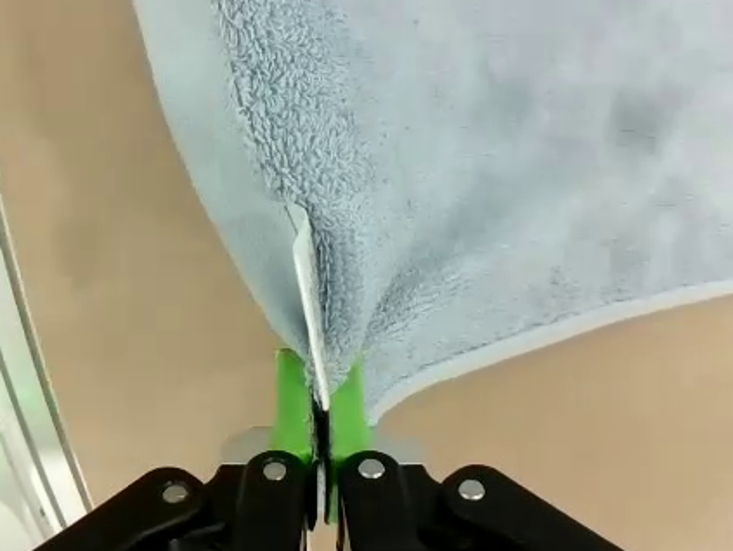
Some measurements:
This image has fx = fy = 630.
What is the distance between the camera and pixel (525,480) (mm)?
278 millimetres
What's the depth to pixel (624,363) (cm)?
25.7 centimetres
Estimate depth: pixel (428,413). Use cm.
25.7 centimetres
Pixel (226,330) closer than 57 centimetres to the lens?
Yes
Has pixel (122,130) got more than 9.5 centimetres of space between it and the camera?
Yes
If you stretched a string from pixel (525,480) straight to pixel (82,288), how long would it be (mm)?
211 millimetres
